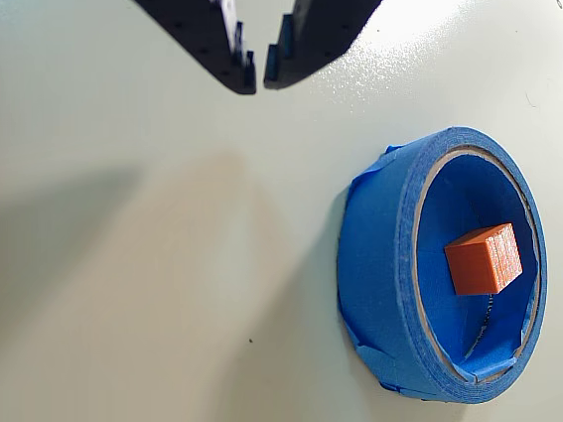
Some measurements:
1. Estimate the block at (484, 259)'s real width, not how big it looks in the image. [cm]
~1.5 centimetres
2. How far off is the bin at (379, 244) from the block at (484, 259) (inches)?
~1.2 inches
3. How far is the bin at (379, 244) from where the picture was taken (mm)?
~161 millimetres
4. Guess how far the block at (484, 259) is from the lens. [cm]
~17.9 centimetres
